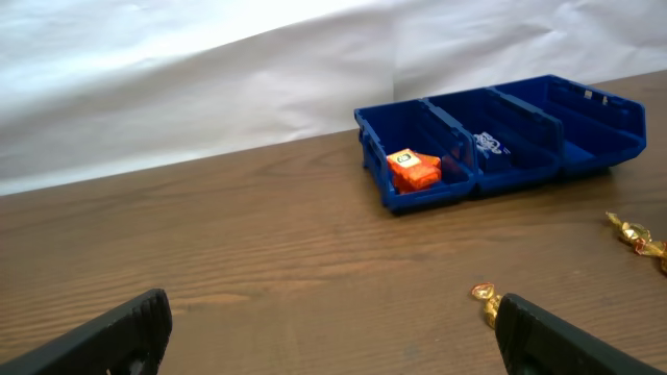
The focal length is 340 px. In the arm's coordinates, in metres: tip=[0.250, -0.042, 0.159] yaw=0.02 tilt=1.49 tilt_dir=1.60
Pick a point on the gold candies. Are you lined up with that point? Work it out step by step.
Gold candies: pixel (485, 298)
Spot straight below the gripper: below the picture
Gap right in the picture ≈ 0.105 m
Gap up in the picture ≈ 0.136 m
Picture right, in the arm's axes = (cos(yaw), sin(yaw)) = (cos(0.02), sin(0.02)) = (1.000, 0.020)
Picture up, in the arm's axes = (-sin(yaw), cos(yaw)) = (-0.020, 1.000)
Move = gap right × picture right + gap up × picture up = 0.105 × (1.000, 0.020) + 0.136 × (-0.020, 1.000) = (0.102, 0.138) m
Target = tip + move = (0.250, -0.042) + (0.102, 0.138) = (0.352, 0.096) m
Distance to move = √(0.102² + 0.138²) = 0.172 m
Lined up (within 0.02 m)? 0.172 ≥ 0.02, so no
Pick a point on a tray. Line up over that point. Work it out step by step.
Tray: pixel (542, 136)
Spot straight below the gripper: below the picture
Gap right in the picture ≈ 0.219 m
Gap up in the picture ≈ 0.313 m
Picture right, in the arm's axes = (cos(yaw), sin(yaw)) = (cos(0.02), sin(0.02)) = (1.000, 0.020)
Picture up, in the arm's axes = (-sin(yaw), cos(yaw)) = (-0.020, 1.000)
Move = gap right × picture right + gap up × picture up = 0.219 × (1.000, 0.020) + 0.313 × (-0.020, 1.000) = (0.213, 0.317) m
Target = tip + move = (0.250, -0.042) + (0.213, 0.317) = (0.463, 0.275) m
Distance to move = √(0.213² + 0.317²) = 0.382 m
Lined up to begin with (within 0.02 m)? 0.382 ≥ 0.02, so no
